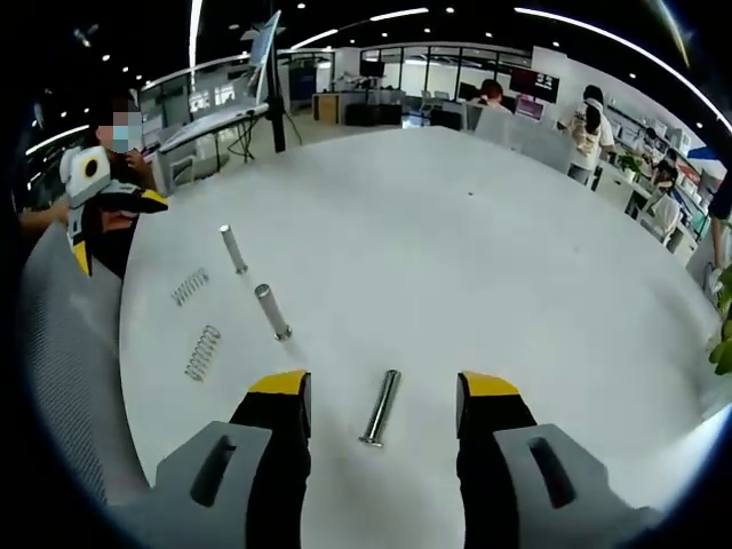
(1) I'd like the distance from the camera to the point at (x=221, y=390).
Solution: Somewhere near 147 millimetres.
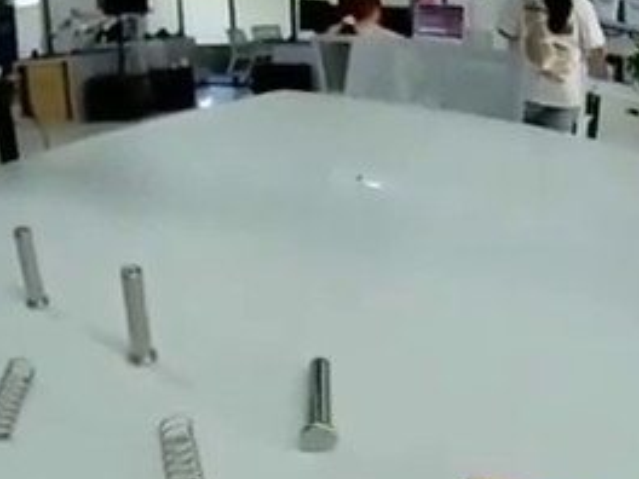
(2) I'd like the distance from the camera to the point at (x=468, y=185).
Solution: Somewhere near 609 millimetres.
